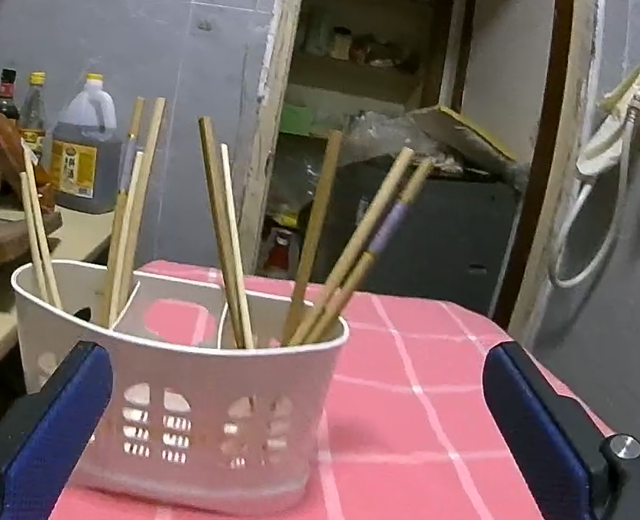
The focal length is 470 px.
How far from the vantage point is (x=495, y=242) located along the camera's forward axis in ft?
4.83

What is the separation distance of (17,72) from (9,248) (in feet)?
2.04

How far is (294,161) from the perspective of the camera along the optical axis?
2.16 metres

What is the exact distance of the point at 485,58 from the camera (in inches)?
69.40

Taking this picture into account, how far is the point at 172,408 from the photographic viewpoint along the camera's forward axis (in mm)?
224

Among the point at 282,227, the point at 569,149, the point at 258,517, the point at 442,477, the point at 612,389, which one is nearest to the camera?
the point at 258,517

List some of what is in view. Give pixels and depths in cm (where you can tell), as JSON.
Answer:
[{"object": "doorway", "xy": [428, 98]}, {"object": "white perforated utensil holder", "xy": [198, 419], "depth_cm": 22.8}]

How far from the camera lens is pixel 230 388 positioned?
0.732 ft

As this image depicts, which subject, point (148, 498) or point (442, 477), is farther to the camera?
point (442, 477)

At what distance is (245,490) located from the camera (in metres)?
0.26

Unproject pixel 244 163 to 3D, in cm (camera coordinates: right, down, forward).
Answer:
(-14.7, -18.9, 89.9)

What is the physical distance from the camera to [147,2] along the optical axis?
2.498 feet

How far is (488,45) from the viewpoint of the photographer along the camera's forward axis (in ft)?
5.68

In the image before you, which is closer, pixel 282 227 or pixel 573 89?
pixel 573 89

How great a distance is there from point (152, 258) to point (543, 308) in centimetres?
93.7

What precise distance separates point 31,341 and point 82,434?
0.528ft

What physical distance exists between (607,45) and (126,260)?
46.30 inches

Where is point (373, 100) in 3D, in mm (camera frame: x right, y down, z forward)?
(267, -777, 2199)
